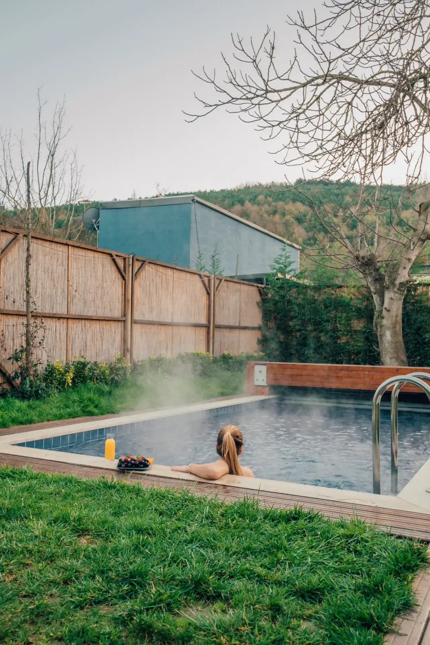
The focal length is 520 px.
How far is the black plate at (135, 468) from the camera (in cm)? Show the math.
Opposite edges: (116, 467), (149, 468)
True span ~ 26.0 cm
Span in the image = sqrt((149 - 116)**2 + (468 - 467)**2) = 33 px
Distance = focal length * true span / span in the image = 520 * 26.0 / 33 = 409.7 cm
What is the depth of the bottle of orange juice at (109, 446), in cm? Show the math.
Opposite edges: (110, 434), (109, 460)
True span ~ 21.8 cm
Span in the image = sqrt((110 - 109)**2 + (460 - 434)**2) = 26 px
Distance = focal length * true span / span in the image = 520 * 21.8 / 26 = 436.0 cm
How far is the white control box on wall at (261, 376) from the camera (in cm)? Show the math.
Opposite edges: (260, 364), (260, 386)
True span ~ 43.0 cm
Span in the image = 386 - 364 = 22 px
Distance = focal length * true span / span in the image = 520 * 43.0 / 22 = 1016.4 cm
